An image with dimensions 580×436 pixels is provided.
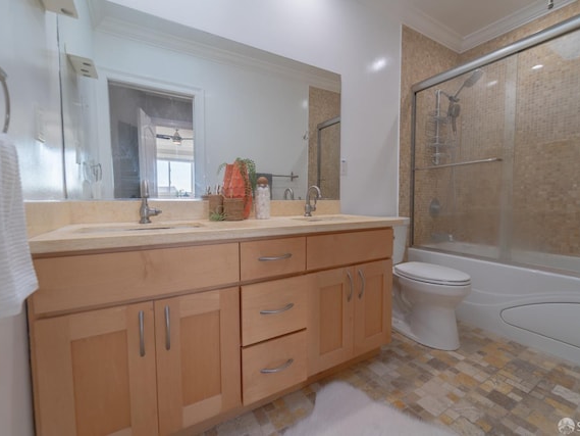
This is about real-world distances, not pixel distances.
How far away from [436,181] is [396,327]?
4.39ft

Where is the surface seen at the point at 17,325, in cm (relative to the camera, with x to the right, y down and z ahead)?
(-72, 29, 73)

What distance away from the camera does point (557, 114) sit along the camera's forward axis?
1.87 metres

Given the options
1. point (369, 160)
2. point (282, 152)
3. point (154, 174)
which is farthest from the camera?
point (369, 160)

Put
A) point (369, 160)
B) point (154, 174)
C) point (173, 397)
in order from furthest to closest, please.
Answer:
point (369, 160) > point (154, 174) > point (173, 397)

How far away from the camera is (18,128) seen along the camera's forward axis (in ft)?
2.55

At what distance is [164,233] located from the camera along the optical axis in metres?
0.88

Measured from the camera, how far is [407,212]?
2.32 m

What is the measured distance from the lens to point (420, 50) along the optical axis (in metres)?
2.29

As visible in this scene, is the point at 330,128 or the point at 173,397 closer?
the point at 173,397

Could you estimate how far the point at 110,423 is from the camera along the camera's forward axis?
852mm

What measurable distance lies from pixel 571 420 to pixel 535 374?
0.31 metres

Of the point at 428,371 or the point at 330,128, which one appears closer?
the point at 428,371

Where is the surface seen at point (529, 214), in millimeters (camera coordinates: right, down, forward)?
(1888, -24, 1995)

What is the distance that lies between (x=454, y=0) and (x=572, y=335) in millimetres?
2456

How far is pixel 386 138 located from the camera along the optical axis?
2.13 m

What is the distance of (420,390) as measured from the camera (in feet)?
4.15

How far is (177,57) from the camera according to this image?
136 centimetres

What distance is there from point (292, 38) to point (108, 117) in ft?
3.76

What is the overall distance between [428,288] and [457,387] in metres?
0.51

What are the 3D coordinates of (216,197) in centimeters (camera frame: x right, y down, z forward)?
(-38, -11, 141)

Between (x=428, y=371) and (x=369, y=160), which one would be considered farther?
(x=369, y=160)

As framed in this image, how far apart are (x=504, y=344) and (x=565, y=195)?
1.20 metres
